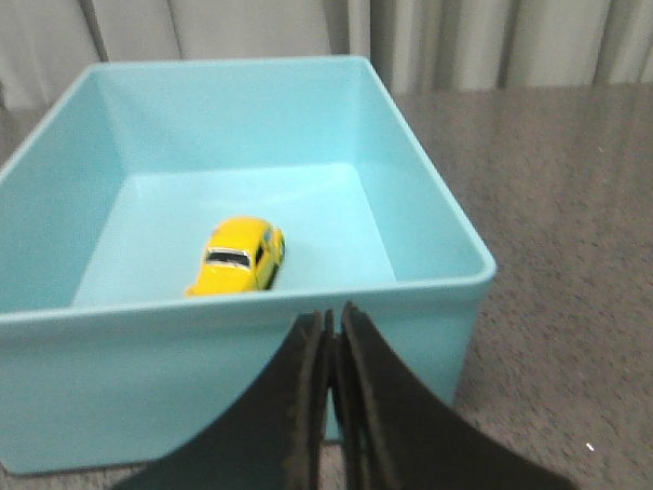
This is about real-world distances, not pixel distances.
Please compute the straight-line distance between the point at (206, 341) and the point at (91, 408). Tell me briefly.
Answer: Around 6 centimetres, point to point.
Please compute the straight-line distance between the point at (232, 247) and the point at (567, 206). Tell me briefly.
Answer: Around 29 centimetres, point to point.
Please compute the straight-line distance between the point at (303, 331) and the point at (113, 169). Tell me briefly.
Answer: Around 41 centimetres, point to point.
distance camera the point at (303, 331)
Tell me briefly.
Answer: Close to 11 centimetres.
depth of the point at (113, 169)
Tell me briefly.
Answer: Around 46 centimetres.
